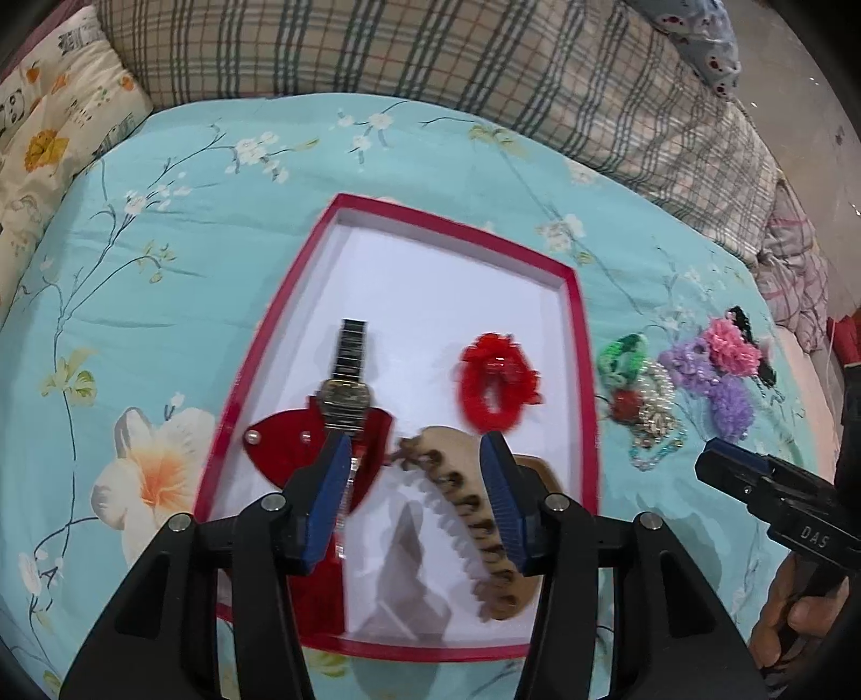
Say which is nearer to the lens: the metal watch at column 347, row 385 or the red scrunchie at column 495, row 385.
metal watch

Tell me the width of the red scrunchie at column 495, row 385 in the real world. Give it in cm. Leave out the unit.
5.2

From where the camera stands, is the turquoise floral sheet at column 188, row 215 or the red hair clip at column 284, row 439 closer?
red hair clip

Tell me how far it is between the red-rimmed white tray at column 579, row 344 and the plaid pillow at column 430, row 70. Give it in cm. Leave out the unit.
34.3

